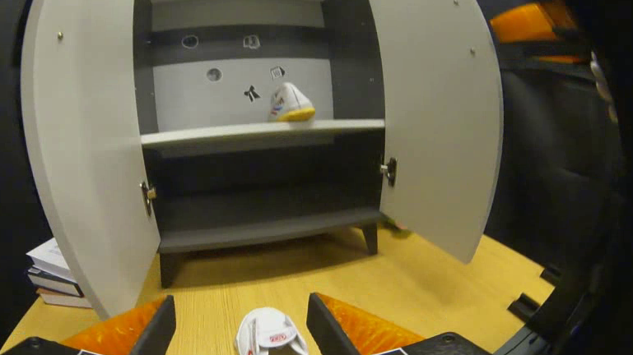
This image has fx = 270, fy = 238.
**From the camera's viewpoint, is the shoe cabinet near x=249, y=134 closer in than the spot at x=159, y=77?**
yes

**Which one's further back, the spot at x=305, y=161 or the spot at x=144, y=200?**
the spot at x=305, y=161

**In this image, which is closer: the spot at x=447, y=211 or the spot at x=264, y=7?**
the spot at x=447, y=211

